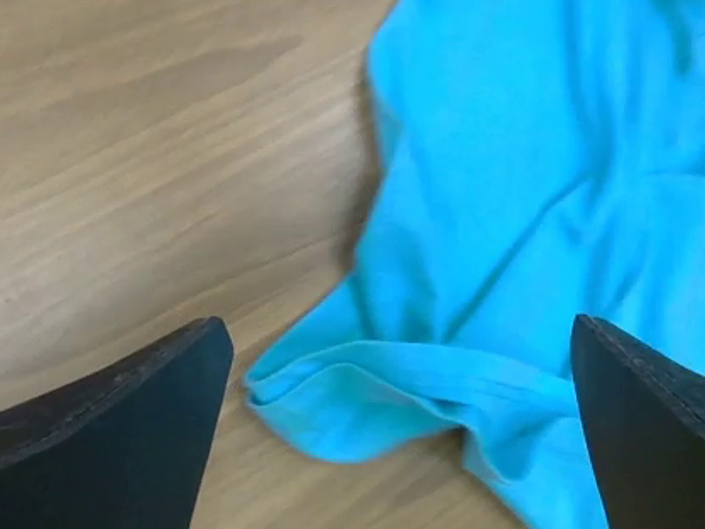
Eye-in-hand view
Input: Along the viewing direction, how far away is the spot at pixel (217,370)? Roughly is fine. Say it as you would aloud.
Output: Fifteen centimetres
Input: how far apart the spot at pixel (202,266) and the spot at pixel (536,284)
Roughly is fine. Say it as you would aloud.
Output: Fifteen centimetres
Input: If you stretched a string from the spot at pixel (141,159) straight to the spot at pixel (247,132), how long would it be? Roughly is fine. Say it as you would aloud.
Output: Four centimetres
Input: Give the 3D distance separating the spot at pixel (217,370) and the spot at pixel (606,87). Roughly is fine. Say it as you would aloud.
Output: Twenty-six centimetres
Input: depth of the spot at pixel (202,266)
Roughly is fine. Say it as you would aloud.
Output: Twenty-eight centimetres
